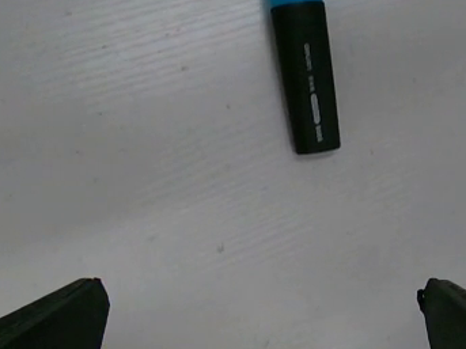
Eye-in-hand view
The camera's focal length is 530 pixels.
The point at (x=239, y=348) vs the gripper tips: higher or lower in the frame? lower
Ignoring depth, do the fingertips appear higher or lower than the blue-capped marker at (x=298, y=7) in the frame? lower
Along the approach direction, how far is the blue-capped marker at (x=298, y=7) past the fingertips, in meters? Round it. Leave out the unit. 0.16
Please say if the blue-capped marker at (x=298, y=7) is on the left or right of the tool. right
